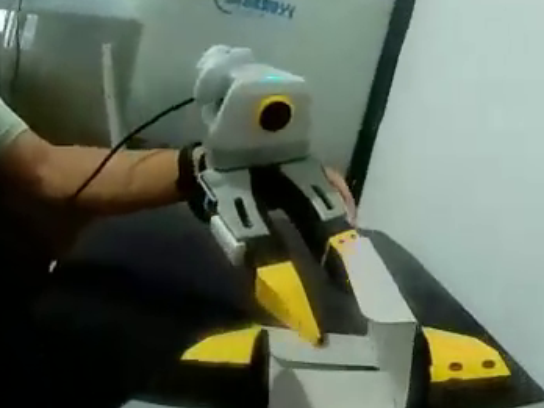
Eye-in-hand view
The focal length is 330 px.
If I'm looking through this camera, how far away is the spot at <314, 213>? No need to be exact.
0.22 m
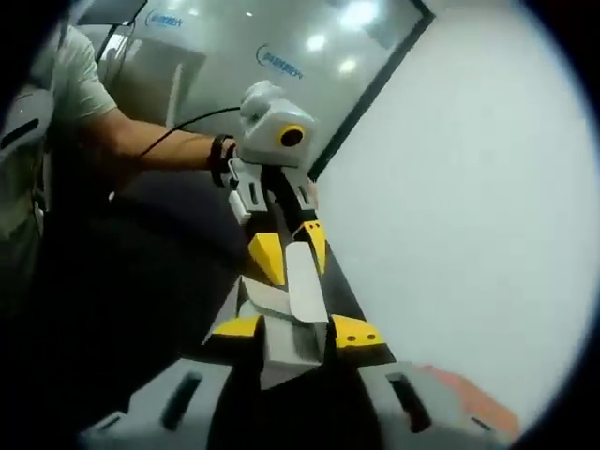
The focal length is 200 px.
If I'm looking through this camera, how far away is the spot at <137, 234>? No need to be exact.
0.28 m
